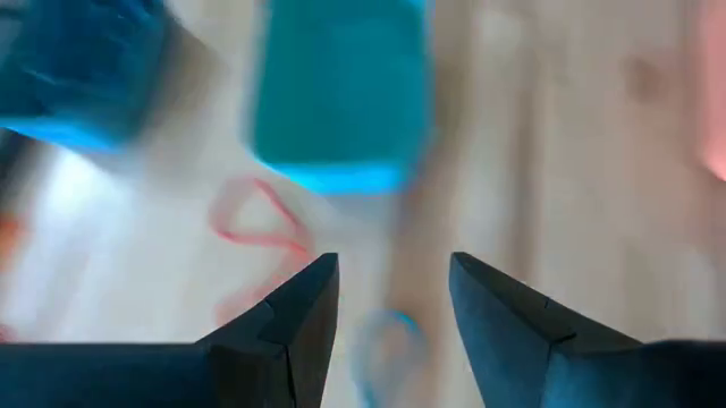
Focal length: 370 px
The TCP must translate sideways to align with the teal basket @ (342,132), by 1 inch left.
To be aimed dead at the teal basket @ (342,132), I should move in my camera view up.
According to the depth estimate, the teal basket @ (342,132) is 10 inches from the camera.
